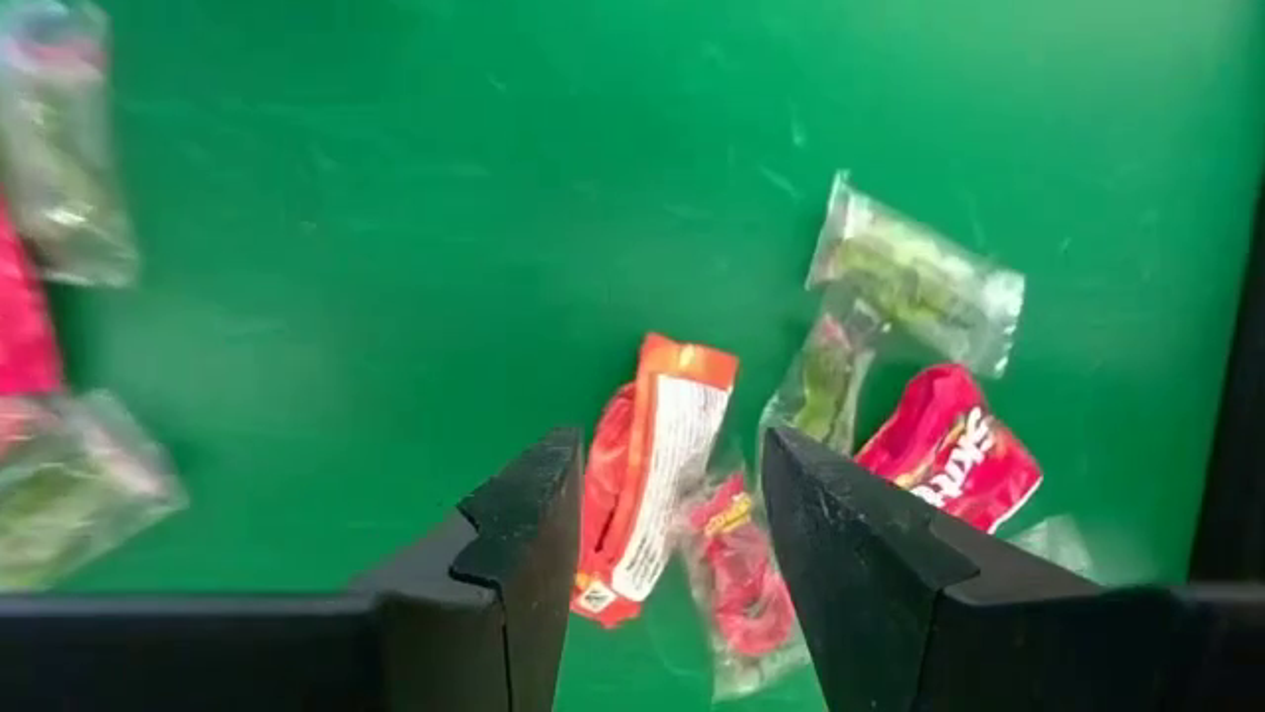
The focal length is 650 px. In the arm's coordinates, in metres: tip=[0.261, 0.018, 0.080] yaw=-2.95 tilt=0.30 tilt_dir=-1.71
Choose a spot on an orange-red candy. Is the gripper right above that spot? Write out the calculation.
Orange-red candy: pixel (649, 475)
Spot straight below the gripper: (638, 395)
Offset right in the image ≈ 0.003 m
Offset up in the image ≈ -0.023 m
Image right, in the arm's axes = (cos(yaw), sin(yaw)) = (cos(-2.95), sin(-2.95)) = (-0.982, -0.190)
Image up, in the arm's axes = (-sin(yaw), cos(yaw)) = (0.190, -0.982)
Move = offset right * image right + offset up * image up = 0.003 * (-0.982, -0.190) + (-0.023) * (0.190, -0.982) = (-0.007, 0.022) m
Target = tip + move = (0.261, 0.018) + (-0.007, 0.022) = (0.254, 0.040) m
Length of the move = sqrt((-0.007)^2 + 0.022^2) = 0.023 m
Lined up (within 0.02 m)? 0.023 >= 0.02, so no
